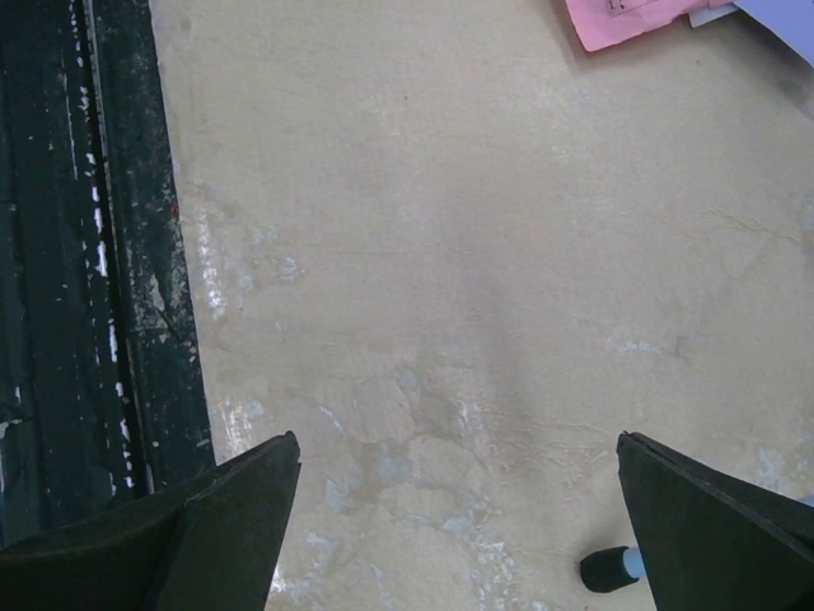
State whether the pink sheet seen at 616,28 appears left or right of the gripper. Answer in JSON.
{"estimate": "right"}
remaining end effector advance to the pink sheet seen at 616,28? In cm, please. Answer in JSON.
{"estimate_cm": 26.0}
